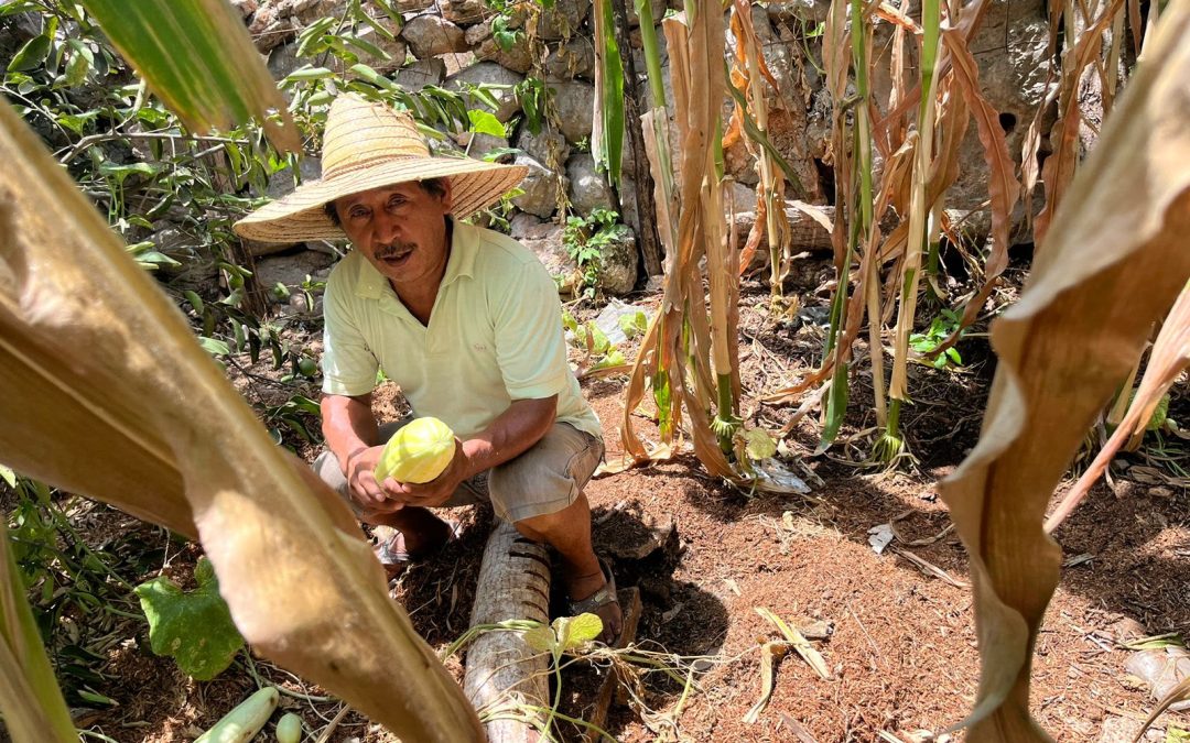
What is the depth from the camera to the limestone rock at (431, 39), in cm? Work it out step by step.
Edge pixels: (402, 35), (464, 35)
Real span parallel to the image plane ≈ 33.2 cm
Apparent span = 464 - 402 = 62 px
Focal length ≈ 730 px
Depth = focal length * real span / apparent span = 730 * 33.2 / 62 = 390.9 cm
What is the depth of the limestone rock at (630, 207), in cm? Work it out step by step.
Edge pixels: (627, 174), (634, 230)
Real span parallel to the image plane ≈ 30.1 cm
Apparent span = sqrt((634 - 627)^2 + (230 - 174)^2) = 56 px
Depth = focal length * real span / apparent span = 730 * 30.1 / 56 = 392.4 cm
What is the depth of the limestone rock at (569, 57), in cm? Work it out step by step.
Edge pixels: (544, 61), (594, 61)
Real span parallel to the image plane ≈ 26.5 cm
Apparent span = 594 - 544 = 50 px
Depth = focal length * real span / apparent span = 730 * 26.5 / 50 = 386.9 cm
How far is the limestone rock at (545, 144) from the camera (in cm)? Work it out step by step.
Edge pixels: (521, 128), (567, 158)
Real span parallel to the image plane ≈ 30.6 cm
Apparent span = sqrt((567 - 521)^2 + (158 - 128)^2) = 55 px
Depth = focal length * real span / apparent span = 730 * 30.6 / 55 = 406.1 cm
